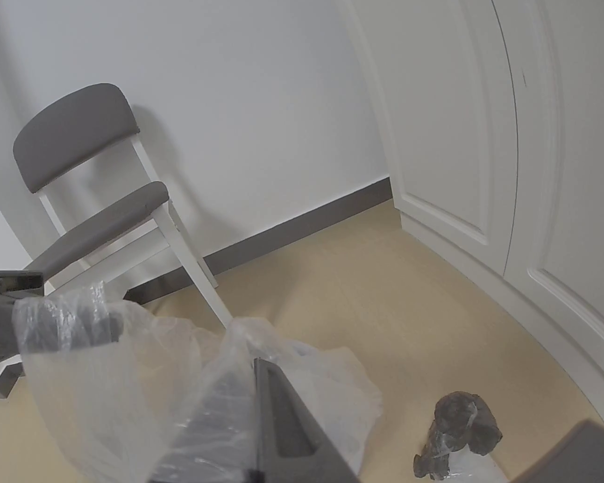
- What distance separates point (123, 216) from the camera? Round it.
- 30 centimeters
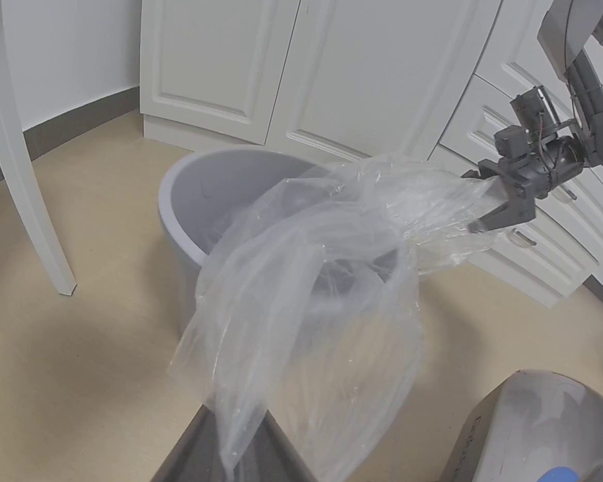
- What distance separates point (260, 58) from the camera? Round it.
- 56 centimeters
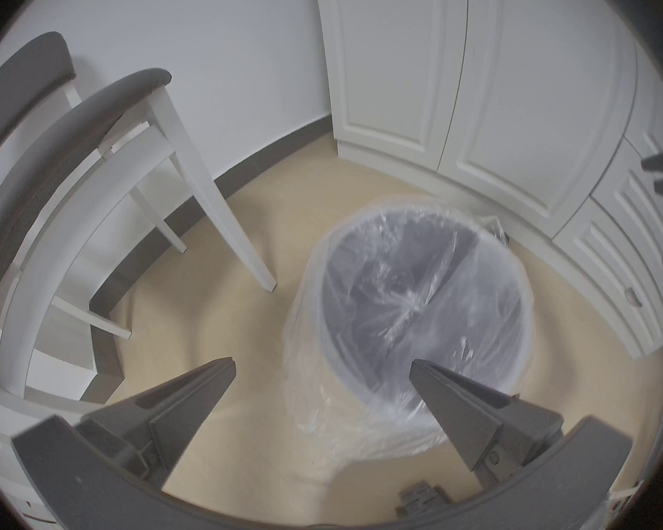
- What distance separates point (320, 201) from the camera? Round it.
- 61 centimeters
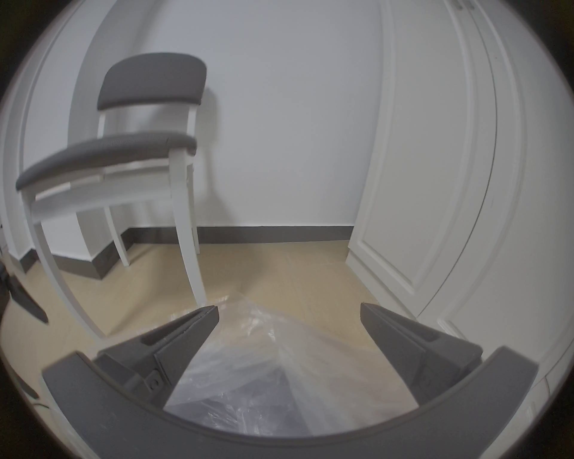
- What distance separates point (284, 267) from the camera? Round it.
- 63 centimeters
